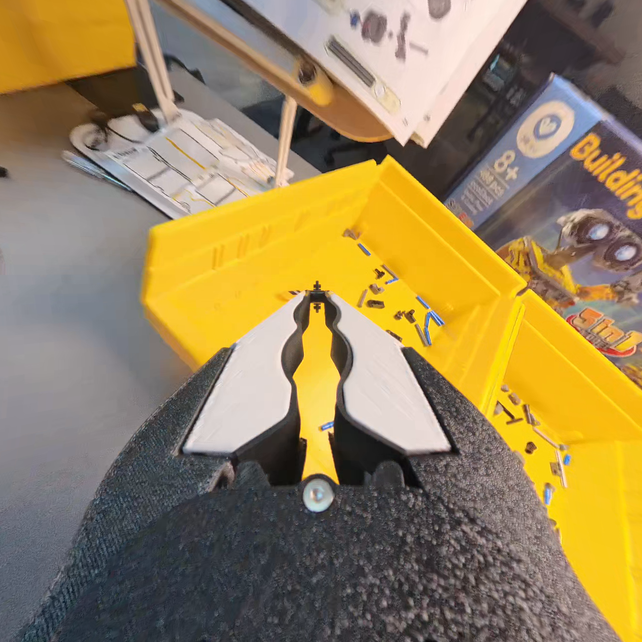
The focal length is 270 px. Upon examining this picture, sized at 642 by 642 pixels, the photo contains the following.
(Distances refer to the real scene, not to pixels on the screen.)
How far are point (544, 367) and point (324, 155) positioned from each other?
1916 mm

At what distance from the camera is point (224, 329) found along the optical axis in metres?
0.238

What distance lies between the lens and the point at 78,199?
0.808 ft

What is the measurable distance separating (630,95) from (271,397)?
257.9 centimetres

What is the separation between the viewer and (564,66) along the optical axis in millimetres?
1006

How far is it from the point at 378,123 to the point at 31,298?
0.279 meters

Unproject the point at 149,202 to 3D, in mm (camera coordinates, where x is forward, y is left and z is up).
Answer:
(275, 175, 121)

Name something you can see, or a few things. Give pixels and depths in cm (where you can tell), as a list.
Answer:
- printed instruction sheet (184,163): 29.6 cm
- yellow bin (264,239): 22.8 cm
- blue printed box (555,243): 29.2 cm
- small black pin (316,287)
- open booklet (382,52): 15.1 cm

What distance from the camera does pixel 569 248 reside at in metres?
0.285

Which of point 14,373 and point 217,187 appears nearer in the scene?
point 14,373

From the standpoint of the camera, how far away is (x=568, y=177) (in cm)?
26.9

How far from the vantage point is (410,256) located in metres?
0.349

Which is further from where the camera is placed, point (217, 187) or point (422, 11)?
point (217, 187)

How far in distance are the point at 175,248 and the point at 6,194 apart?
7.63 inches

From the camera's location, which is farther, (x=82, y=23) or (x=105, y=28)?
(x=105, y=28)

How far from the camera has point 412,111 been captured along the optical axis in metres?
0.164

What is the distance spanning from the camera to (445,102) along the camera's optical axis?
174 mm

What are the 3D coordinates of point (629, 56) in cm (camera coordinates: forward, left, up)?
(95.5, -109.5, 94.0)
